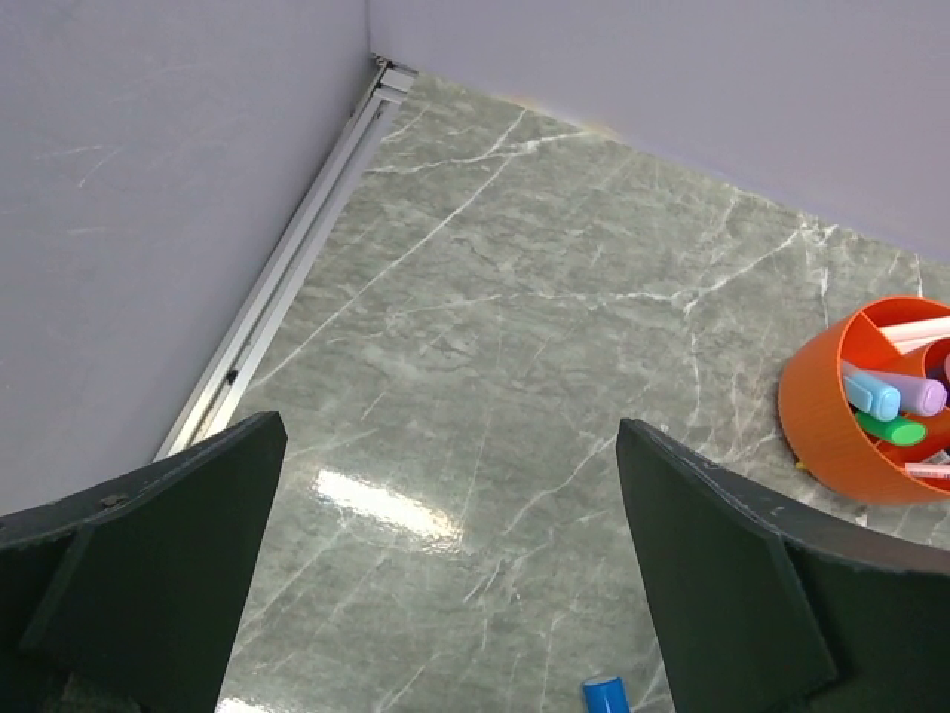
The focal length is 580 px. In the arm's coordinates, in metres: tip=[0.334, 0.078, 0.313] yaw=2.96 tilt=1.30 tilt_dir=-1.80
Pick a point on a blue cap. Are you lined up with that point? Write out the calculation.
Blue cap: at (601, 687)
Spot straight below the gripper: (411, 548)
Offset right in the image: about 0.128 m
Offset up in the image: about -0.087 m
Image right, in the arm's axes = (cos(yaw), sin(yaw)) = (cos(2.96), sin(2.96)) = (-0.984, 0.181)
Image up, in the arm's axes = (-sin(yaw), cos(yaw)) = (-0.181, -0.984)
Move = offset right * image right + offset up * image up = 0.128 * (-0.984, 0.181) + (-0.087) * (-0.181, -0.984) = (-0.110, 0.109) m
New position = tip + move = (0.334, 0.078) + (-0.110, 0.109) = (0.224, 0.187) m
Length of the move = sqrt((-0.110)^2 + 0.109^2) = 0.155 m
Lined up (within 0.02 m)? 0.155 >= 0.02, so no
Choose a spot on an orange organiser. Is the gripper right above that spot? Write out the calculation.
Orange organiser: at (855, 464)
Spot straight below the gripper: (411, 548)
Offset right in the image: about 0.308 m
Offset up in the image: about 0.056 m
Image right, in the arm's axes = (cos(yaw), sin(yaw)) = (cos(2.96), sin(2.96)) = (-0.984, 0.181)
Image up, in the arm's axes = (-sin(yaw), cos(yaw)) = (-0.181, -0.984)
Move = offset right * image right + offset up * image up = 0.308 * (-0.984, 0.181) + 0.056 * (-0.181, -0.984) = (-0.313, 0.001) m
New position = tip + move = (0.334, 0.078) + (-0.313, 0.001) = (0.021, 0.079) m
Length of the move = sqrt((-0.313)^2 + 0.001^2) = 0.313 m
Lined up (within 0.02 m)? 0.313 >= 0.02, so no
